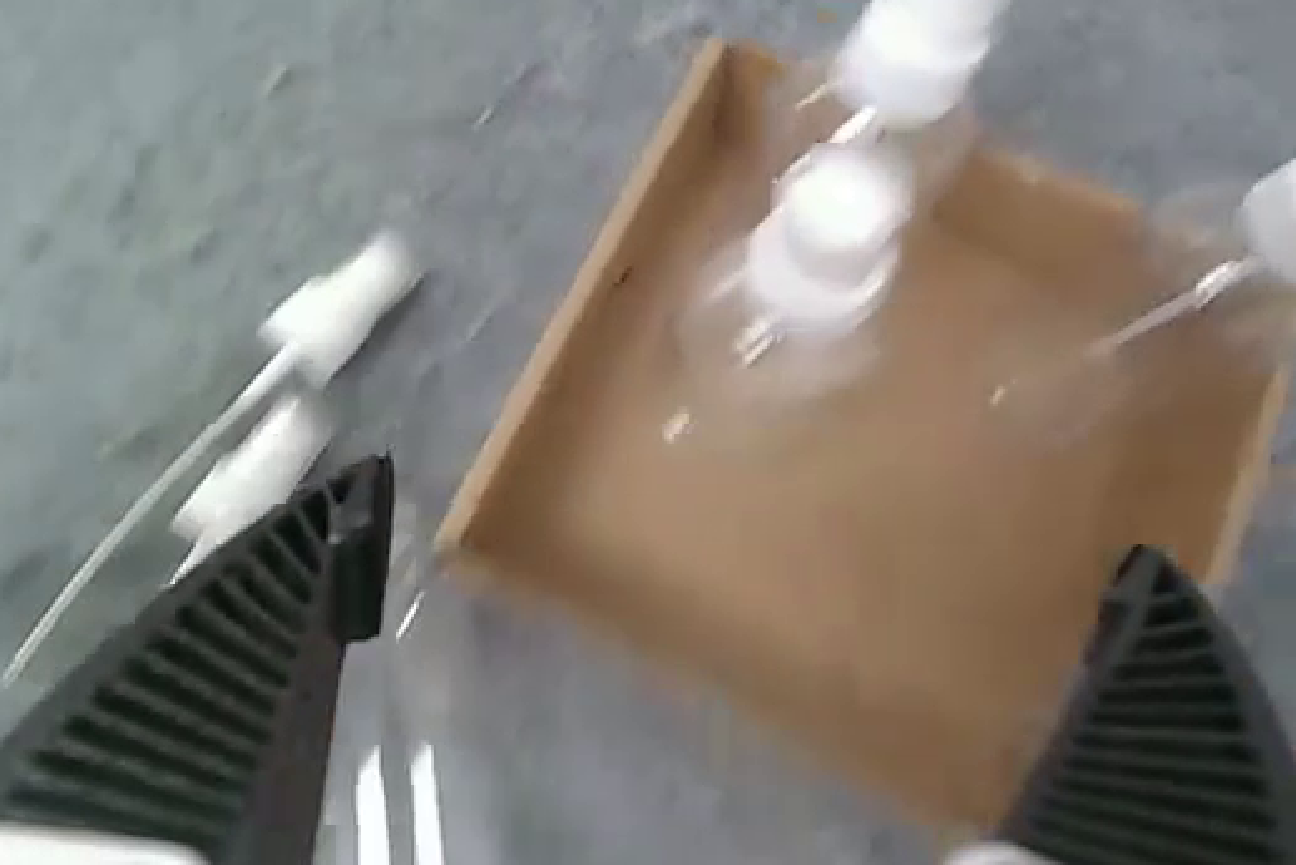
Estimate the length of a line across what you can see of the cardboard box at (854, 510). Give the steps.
Physical size ≈ 19.4 cm
Edges: (747, 709), (1039, 169)
Size in pixels = √((1039 − 747)² + (709 − 169)²) = 614 px
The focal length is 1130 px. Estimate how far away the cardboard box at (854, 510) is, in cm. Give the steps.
Depth = focal length × physical size ÷ size in pixels = 1130 × 19.4 ÷ 614 = 35.7 cm
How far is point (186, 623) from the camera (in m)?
0.108
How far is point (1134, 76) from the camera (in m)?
0.441
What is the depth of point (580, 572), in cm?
36.1
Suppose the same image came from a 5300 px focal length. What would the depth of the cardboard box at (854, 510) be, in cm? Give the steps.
Depth = focal length × physical size ÷ size in pixels = 5300 × 19.4 ÷ 614 = 167.5 cm
